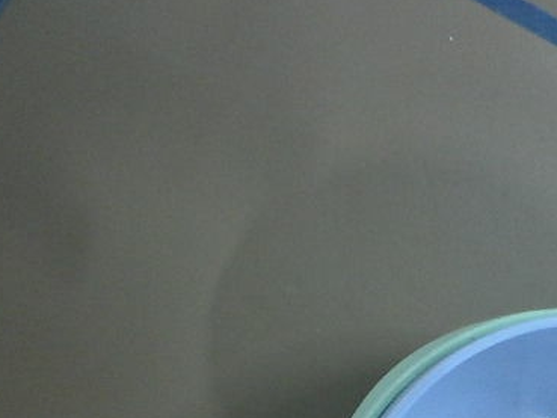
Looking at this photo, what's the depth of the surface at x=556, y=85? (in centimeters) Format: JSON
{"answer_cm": 27.0}

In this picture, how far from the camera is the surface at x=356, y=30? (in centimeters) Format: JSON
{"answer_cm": 26.4}

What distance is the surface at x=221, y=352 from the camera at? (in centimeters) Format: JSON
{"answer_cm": 25.8}

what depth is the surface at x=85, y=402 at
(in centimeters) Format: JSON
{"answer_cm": 25.3}

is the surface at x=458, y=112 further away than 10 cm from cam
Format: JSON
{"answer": true}

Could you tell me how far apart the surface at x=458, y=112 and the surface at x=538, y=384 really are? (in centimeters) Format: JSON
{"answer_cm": 10.5}

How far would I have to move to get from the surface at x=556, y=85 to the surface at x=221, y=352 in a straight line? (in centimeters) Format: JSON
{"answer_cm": 16.5}

